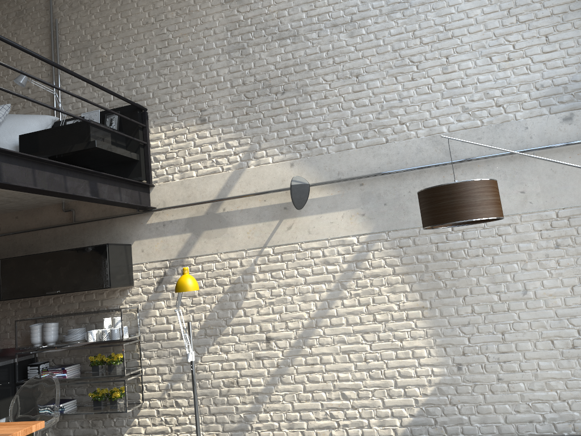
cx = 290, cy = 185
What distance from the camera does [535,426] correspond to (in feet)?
12.9

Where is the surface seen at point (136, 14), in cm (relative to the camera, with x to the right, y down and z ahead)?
(-169, -188, 552)

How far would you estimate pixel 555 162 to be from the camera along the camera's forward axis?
3.65m

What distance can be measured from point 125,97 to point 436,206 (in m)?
3.58

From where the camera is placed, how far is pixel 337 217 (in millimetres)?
4588

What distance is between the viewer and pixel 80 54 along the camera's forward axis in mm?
5671

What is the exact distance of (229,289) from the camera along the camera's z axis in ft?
15.7

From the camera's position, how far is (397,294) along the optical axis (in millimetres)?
4354

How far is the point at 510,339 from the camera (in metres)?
4.06

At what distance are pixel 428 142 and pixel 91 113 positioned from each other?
3491mm

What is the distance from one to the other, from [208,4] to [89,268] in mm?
2927

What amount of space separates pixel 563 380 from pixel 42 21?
21.1 ft

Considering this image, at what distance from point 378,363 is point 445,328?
2.10 feet

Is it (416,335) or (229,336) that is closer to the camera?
(416,335)

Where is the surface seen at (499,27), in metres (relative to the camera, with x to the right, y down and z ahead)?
(1.84, -1.39, 4.41)

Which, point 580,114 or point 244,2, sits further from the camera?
point 244,2

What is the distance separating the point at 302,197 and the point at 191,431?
8.01 feet

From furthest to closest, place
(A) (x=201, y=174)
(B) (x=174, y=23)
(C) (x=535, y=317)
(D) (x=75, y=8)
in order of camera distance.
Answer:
(D) (x=75, y=8), (B) (x=174, y=23), (A) (x=201, y=174), (C) (x=535, y=317)

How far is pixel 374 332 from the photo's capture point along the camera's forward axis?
14.3 feet

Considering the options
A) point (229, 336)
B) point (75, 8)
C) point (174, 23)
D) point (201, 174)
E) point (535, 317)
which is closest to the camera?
point (535, 317)

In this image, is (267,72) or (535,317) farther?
(267,72)

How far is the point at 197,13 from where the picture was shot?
5.30 m

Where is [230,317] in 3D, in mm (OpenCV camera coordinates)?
(-573, 1248, 4759)
